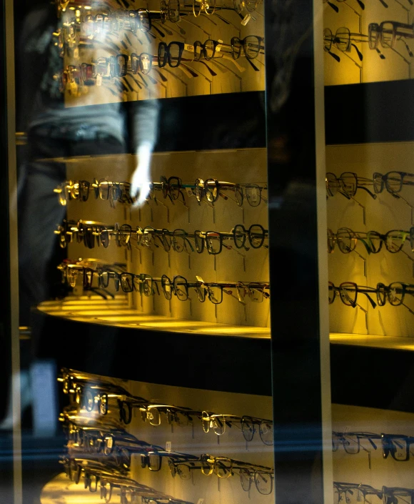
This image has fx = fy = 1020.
Distance of the display shelf @ (x=154, y=347) from the lens? 4.23 m
